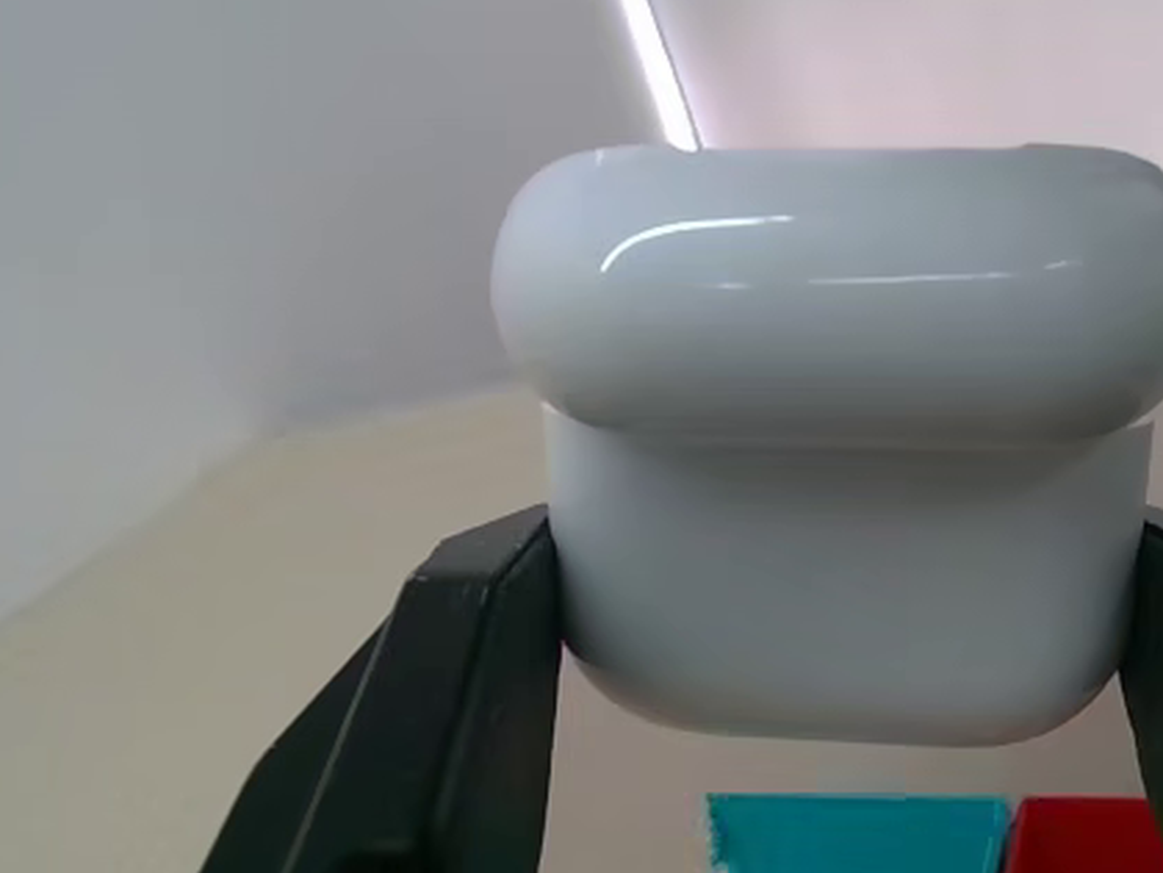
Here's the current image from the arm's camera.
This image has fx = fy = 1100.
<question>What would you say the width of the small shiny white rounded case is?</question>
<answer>~0.05 metres</answer>
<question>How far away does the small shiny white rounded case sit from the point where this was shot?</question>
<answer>~0.07 metres</answer>
